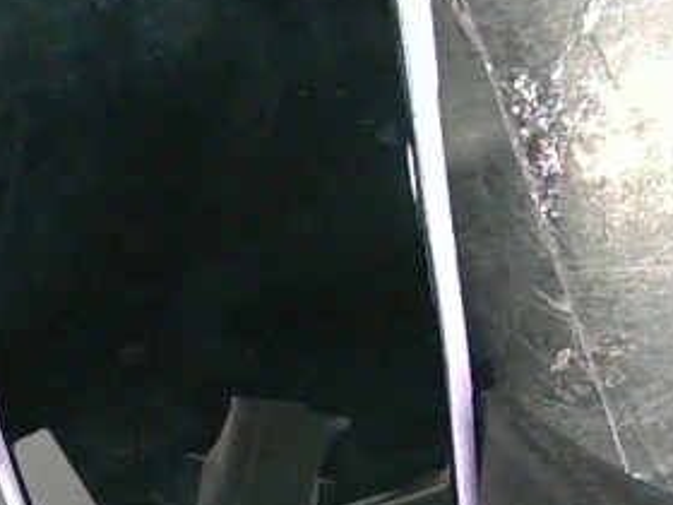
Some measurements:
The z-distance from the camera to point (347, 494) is 152 mm.
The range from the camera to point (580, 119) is 133 mm.
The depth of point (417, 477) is 151 mm.
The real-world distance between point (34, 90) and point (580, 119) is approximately 75 mm.
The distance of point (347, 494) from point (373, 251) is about 43 mm.
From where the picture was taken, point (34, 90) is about 126 mm away.
